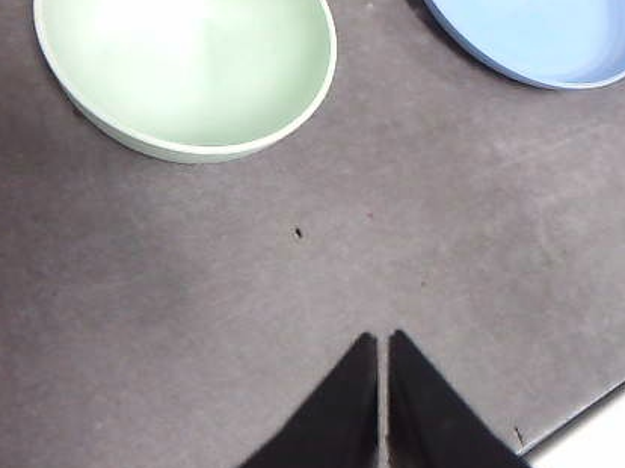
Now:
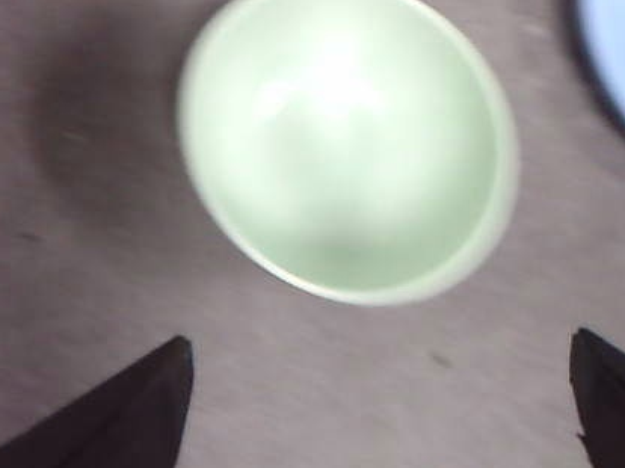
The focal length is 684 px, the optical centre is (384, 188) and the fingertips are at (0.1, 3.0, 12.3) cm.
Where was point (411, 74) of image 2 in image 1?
out of view
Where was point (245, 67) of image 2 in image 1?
out of view
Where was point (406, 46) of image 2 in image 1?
out of view
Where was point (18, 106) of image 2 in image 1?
out of view
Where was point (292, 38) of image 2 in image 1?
out of view
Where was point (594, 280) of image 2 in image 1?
[434, 163]
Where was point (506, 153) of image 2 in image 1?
[336, 43]
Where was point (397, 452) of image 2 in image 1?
[264, 307]
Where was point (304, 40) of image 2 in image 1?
out of view
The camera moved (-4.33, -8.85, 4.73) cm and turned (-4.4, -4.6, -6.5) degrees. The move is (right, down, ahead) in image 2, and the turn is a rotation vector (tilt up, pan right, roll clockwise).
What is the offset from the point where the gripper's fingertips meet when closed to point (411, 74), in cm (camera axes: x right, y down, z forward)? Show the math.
In image 1: out of view, so can't triangulate
Depth by eye ≈ 32.2 cm
Right of the camera = (x - centre x) × depth / focal length = (411 - 384) × 32.2 / 684 = 1.3 cm
Down from the camera = (y - centre y) × depth / focal length = (74 - 188) × 32.2 / 684 = -5.4 cm
Offset = (right, down, depth) - fingertips = (1.3, -5.4, 32.2) - (0.1, 3.0, 12.3) = (1.2, -8.4, 19.9) cm
Between the fingers? no
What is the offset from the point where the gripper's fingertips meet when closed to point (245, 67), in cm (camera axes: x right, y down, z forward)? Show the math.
In image 1: out of view, so can't triangulate
Depth by eye ≈ 29.0 cm
Right of the camera = (x - centre x) × depth / focal length = (245 - 384) × 29.0 / 684 = -5.9 cm
Down from the camera = (y - centre y) × depth / focal length = (67 - 188) × 29.0 / 684 = -5.1 cm
Offset = (right, down, depth) - fingertips = (-5.9, -5.1, 29.0) - (0.1, 3.0, 12.3) = (-6.0, -8.1, 16.7) cm
Between the fingers? no
